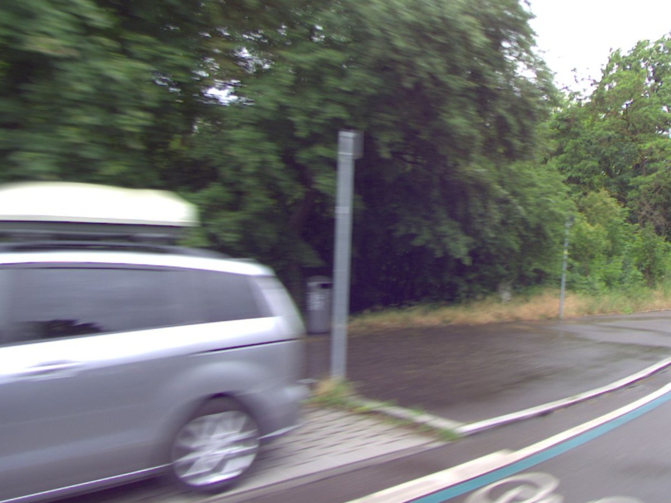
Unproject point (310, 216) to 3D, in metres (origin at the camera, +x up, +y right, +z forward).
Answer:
(0.92, -0.64, 15.95)

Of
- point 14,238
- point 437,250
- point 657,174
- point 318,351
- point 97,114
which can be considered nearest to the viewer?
point 14,238

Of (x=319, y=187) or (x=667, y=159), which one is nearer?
(x=319, y=187)

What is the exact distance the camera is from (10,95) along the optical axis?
26.0 ft

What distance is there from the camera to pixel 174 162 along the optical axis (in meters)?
13.6

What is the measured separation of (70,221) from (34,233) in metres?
0.22

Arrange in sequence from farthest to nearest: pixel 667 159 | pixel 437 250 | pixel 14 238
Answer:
pixel 667 159, pixel 437 250, pixel 14 238

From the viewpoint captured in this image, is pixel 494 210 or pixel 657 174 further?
pixel 657 174

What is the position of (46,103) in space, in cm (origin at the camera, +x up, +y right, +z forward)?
(185, -373, 805)

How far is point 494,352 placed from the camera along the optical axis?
8925mm

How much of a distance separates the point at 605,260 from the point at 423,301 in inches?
308

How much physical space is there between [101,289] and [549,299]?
13.8 meters

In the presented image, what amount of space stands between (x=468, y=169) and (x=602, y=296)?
796 centimetres

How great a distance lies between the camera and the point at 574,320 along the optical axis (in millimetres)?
13744

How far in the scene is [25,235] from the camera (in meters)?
4.34

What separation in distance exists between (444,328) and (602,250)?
9.18 m

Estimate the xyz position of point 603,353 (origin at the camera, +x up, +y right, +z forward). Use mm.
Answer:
(-1587, 4350, 9032)

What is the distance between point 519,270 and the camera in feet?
55.1

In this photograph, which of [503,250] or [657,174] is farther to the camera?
[657,174]

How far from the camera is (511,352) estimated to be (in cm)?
887

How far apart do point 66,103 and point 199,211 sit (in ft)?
8.49

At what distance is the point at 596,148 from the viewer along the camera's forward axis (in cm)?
3365

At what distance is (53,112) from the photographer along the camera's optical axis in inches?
311
